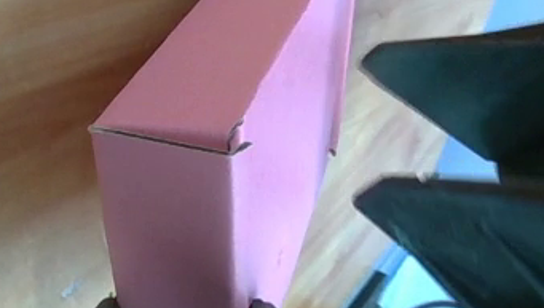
**How far does the flat pink paperboard box at pixel 232,160 lie from the point of view of this shot?**
10.3 centimetres

**Estimate the camera's range to the spot at pixel 133,131.**
10.4 centimetres

**If I'm looking through this camera, how far away is the spot at pixel 176,187?**
10.7 centimetres

**30 centimetres — is the spot at pixel 10,125 closer than that to the camera? Answer yes or no.**
yes

**The spot at pixel 88,193 is it farther from camera than the spot at pixel 0,138? Answer yes or no.**
yes

**Range to the spot at pixel 420,141?**
58.8 centimetres

**Length of the straight line joining the flat pink paperboard box at pixel 232,160 and the spot at pixel 0,138?**
5.7 centimetres

